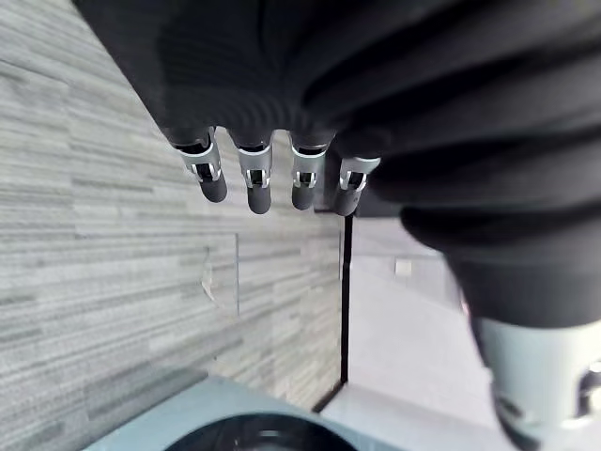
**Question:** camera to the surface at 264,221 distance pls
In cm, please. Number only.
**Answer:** 102

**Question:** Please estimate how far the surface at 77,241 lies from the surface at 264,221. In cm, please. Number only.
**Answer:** 54

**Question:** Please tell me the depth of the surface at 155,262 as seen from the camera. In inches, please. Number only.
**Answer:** 28

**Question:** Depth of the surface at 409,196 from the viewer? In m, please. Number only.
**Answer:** 0.08

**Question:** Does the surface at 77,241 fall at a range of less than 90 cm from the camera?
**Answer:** Yes.

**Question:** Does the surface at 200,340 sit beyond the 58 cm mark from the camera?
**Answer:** Yes.

